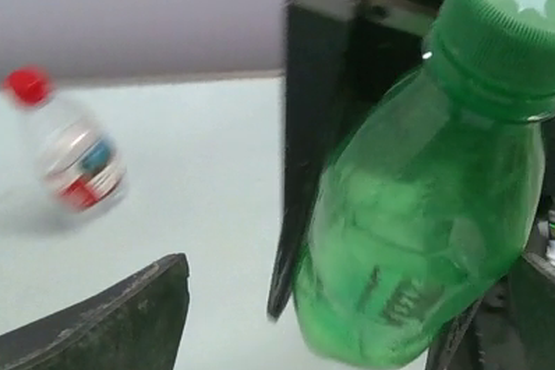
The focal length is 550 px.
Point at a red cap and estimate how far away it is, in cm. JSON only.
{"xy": [29, 83], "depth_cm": 45.9}
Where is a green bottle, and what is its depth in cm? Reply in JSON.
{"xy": [426, 210], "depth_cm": 11.8}
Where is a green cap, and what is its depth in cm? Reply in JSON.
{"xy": [519, 24], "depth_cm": 8.8}
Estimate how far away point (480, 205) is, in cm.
11.6
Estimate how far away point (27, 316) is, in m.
0.516
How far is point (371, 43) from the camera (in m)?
0.186
